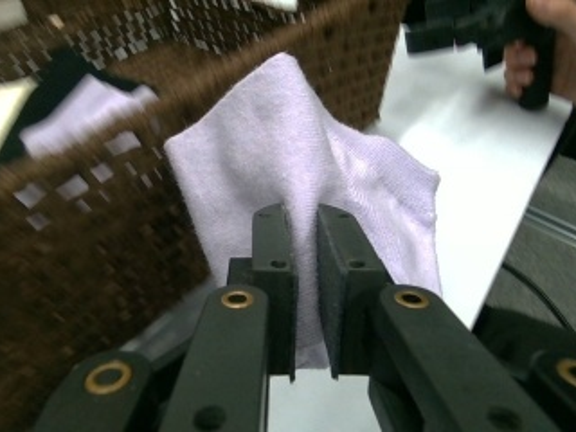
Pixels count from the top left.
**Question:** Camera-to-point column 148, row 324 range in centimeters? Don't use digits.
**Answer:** twenty centimetres

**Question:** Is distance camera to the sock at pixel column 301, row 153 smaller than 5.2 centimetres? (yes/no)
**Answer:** no

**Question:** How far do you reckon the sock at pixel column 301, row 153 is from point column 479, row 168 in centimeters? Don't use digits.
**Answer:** twenty-seven centimetres

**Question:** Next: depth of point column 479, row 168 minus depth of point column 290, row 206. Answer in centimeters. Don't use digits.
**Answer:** twenty-two centimetres

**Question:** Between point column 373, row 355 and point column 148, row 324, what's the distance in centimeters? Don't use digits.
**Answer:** fifteen centimetres

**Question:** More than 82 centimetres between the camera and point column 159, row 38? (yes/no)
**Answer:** no

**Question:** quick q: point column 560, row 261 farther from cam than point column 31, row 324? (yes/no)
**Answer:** yes

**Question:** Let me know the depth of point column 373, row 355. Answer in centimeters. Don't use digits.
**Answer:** eight centimetres

